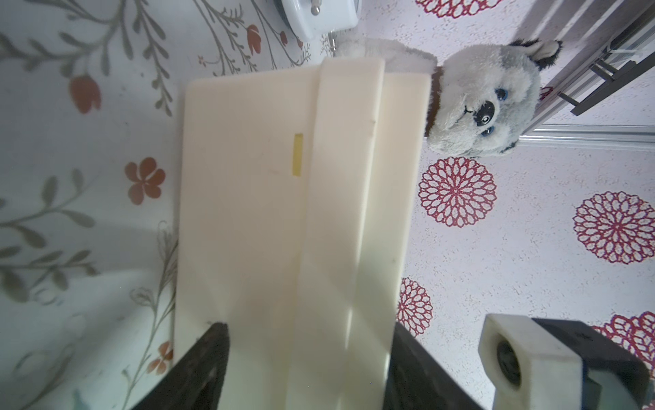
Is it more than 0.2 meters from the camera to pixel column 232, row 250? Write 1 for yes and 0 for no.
0
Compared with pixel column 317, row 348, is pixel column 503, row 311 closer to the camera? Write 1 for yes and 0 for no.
0
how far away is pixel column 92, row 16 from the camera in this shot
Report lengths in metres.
0.072
